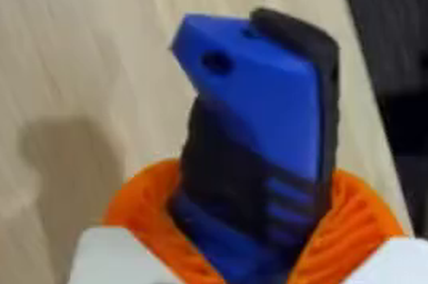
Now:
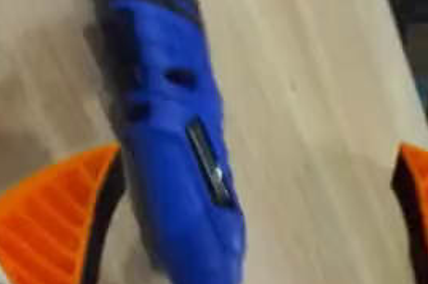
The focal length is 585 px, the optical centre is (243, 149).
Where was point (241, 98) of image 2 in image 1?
hidden
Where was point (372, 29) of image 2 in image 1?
hidden
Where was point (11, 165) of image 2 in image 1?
[51, 231]
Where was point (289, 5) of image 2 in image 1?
hidden
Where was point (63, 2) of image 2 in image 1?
[79, 133]
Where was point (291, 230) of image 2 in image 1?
hidden
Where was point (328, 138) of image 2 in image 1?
hidden
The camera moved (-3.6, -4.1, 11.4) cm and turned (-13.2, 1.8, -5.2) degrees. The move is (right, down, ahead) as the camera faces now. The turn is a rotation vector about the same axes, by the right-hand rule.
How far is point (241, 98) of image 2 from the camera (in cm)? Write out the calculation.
Same point in image 1: hidden, so can't triangulate
Estimated depth ≈ 24.0 cm
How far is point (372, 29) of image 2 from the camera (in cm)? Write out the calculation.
Same point in image 1: hidden, so can't triangulate
Estimated depth ≈ 29.1 cm
